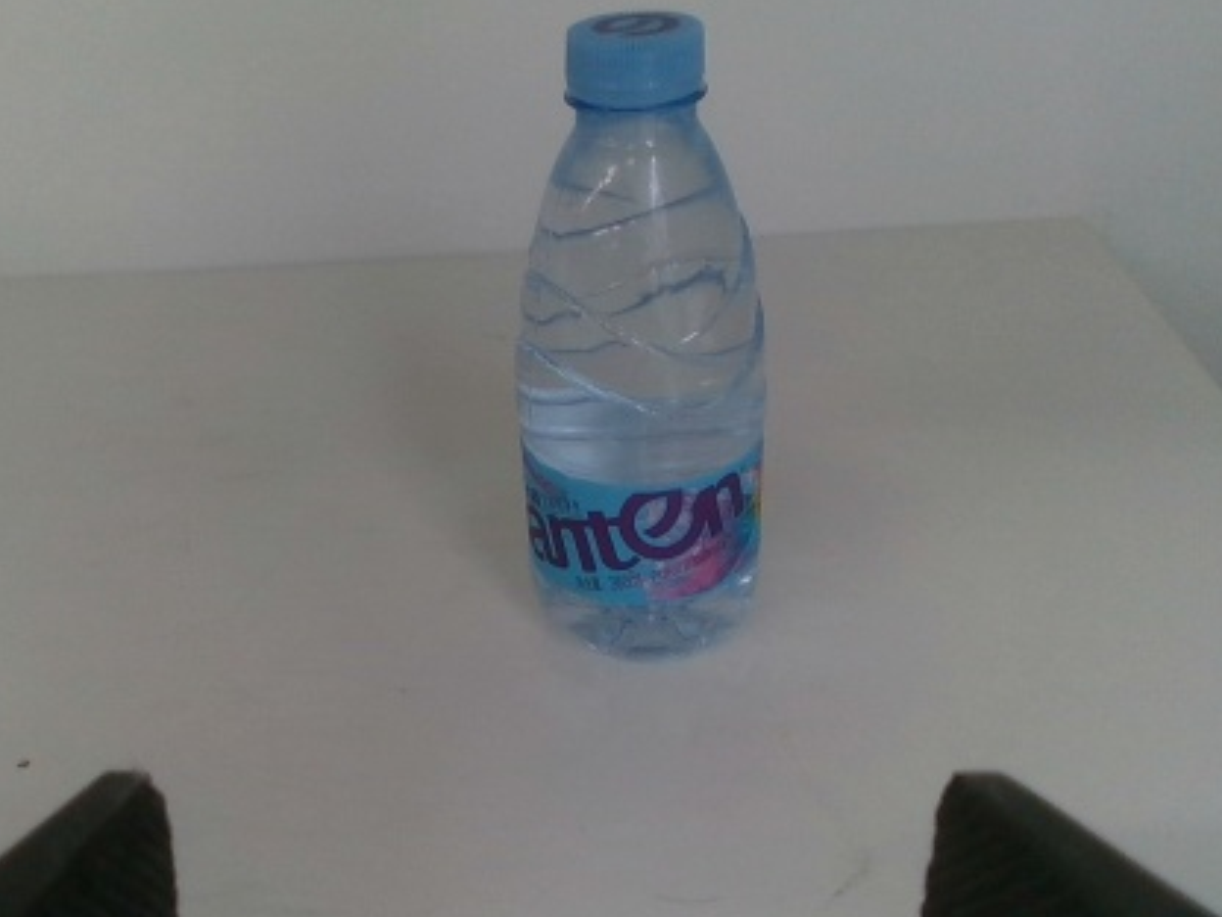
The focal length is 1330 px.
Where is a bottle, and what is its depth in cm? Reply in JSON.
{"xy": [641, 313], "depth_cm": 30.9}
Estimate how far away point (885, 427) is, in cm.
46.7
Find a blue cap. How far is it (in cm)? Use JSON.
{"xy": [635, 51], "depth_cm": 28.3}
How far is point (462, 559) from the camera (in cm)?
42.0
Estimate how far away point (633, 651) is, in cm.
36.9
